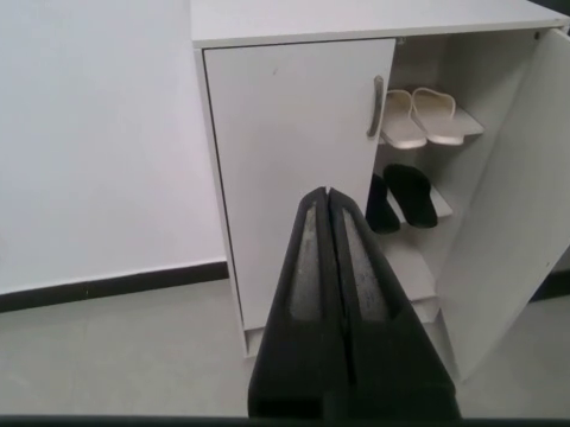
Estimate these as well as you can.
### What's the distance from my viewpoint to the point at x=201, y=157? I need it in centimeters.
About 87.7 centimeters from the camera.

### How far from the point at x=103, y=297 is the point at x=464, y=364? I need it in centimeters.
97.5 centimeters or so.

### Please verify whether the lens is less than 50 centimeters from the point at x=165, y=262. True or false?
False.

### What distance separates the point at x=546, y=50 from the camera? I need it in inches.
Somewhere near 21.6 inches.

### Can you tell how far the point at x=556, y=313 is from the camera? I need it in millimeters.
Its depth is about 1098 millimeters.

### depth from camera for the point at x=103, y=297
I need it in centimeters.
The camera is 111.9 centimeters from the point at x=103, y=297.

